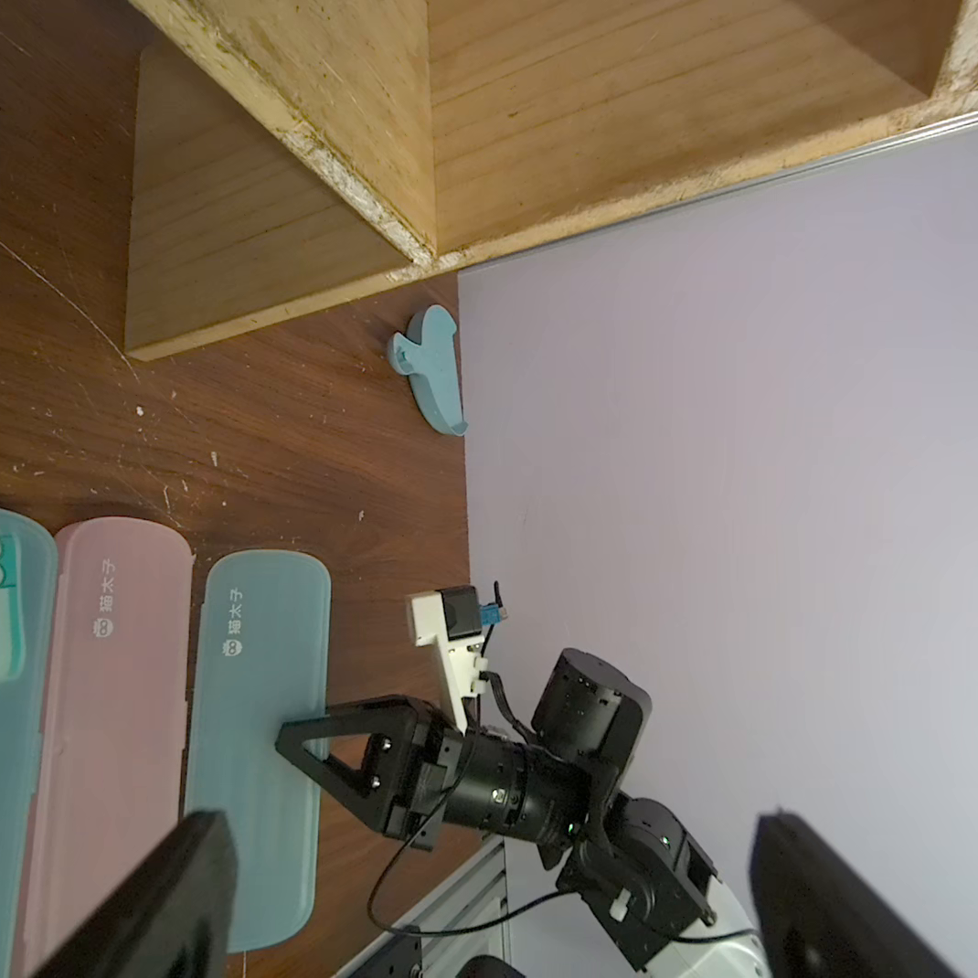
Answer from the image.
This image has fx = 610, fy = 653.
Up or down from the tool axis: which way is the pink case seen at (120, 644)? down
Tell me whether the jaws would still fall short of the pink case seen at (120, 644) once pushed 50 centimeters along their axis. No
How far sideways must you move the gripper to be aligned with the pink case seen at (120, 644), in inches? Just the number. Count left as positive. 8.5
